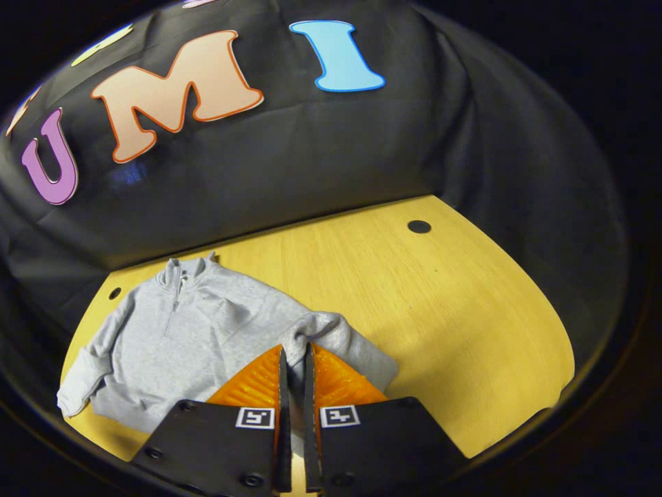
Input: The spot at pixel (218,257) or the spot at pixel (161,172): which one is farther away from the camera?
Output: The spot at pixel (218,257) is further away.
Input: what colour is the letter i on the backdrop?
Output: the letter i is light blue.
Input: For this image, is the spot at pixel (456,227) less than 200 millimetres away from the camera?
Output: No
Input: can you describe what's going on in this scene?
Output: a gripper with orange fingers is reaching towards a grey sweater spread out on a light wooden table. behind it hangs a dark cloth with big colourful letters on it.
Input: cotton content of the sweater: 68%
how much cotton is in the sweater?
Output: the sweater is 68% cotton.
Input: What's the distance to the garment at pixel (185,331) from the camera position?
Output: It's about 303 millimetres away.
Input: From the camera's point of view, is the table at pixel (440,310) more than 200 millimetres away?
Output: Yes
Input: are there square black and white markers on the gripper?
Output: yes, there's one on each side of the gripper.
